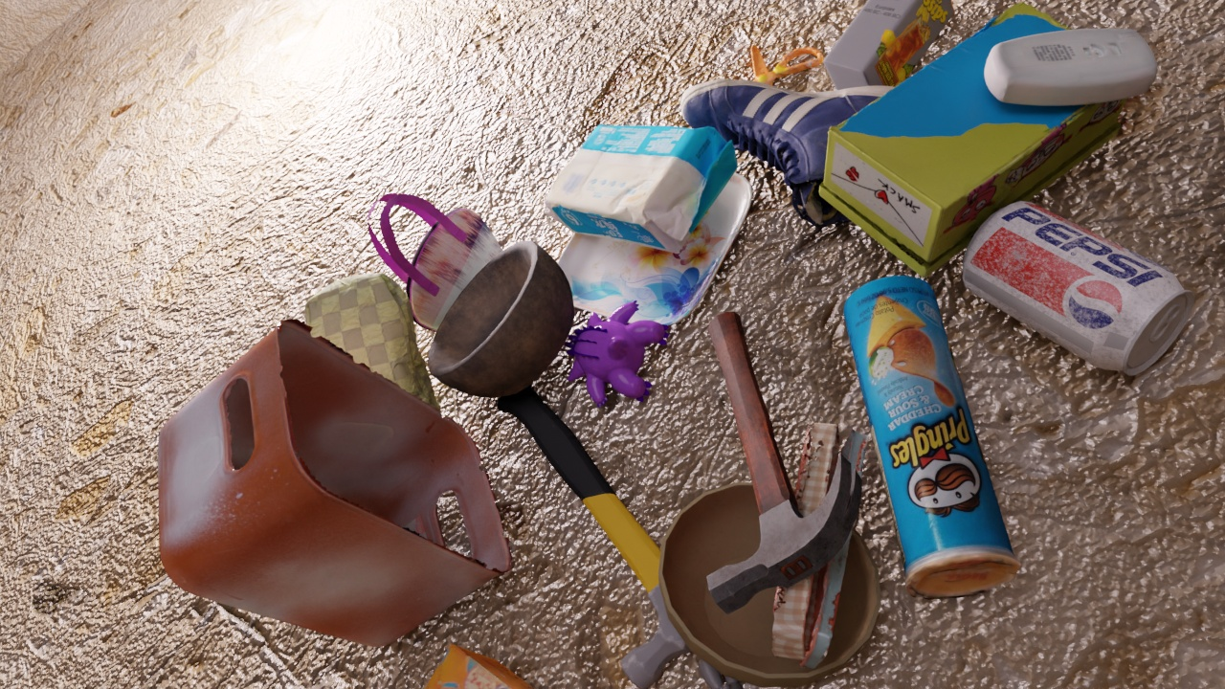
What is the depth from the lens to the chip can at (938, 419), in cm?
62.8
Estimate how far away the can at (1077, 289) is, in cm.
62.8
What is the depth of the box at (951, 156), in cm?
69.0
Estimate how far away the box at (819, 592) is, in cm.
60.0
